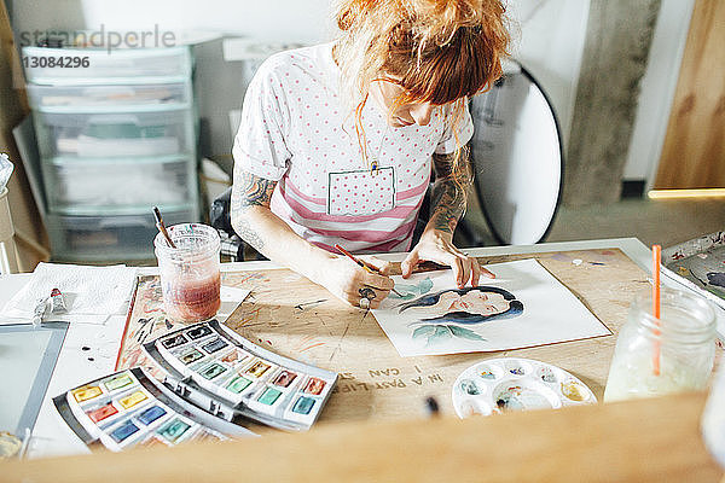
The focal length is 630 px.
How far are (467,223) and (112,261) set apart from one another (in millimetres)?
1525

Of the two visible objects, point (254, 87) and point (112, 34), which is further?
point (112, 34)

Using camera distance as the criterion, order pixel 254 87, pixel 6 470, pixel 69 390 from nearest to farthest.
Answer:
1. pixel 6 470
2. pixel 69 390
3. pixel 254 87

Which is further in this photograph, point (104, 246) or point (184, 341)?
point (104, 246)

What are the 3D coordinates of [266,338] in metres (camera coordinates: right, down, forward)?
(-0.15, 0.15, 0.95)

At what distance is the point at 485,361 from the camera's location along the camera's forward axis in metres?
0.91

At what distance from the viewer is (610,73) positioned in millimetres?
2787

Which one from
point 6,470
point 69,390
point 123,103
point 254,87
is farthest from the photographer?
point 123,103

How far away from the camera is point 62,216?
2434mm

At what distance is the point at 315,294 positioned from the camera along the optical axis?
3.56 feet

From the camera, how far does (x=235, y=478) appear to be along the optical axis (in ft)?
1.02

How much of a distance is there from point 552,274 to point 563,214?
1.91 metres

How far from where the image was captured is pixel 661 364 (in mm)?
672

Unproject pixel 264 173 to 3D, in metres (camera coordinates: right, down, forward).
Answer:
(-0.19, -0.13, 1.24)

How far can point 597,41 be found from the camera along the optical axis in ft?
8.90

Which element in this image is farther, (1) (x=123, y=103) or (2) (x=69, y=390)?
(1) (x=123, y=103)

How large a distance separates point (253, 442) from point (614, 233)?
276 cm

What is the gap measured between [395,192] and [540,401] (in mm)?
625

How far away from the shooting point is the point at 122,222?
249cm

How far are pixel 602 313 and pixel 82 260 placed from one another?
6.99 feet

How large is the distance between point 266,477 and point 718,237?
137 centimetres

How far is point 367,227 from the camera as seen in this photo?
1.38 meters

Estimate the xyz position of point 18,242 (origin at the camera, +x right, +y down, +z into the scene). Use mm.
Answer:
(-1279, 2, 2346)
